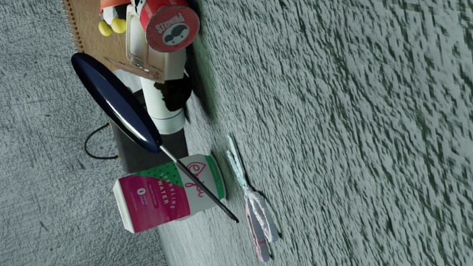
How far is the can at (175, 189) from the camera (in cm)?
98.0
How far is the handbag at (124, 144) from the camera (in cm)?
124.2
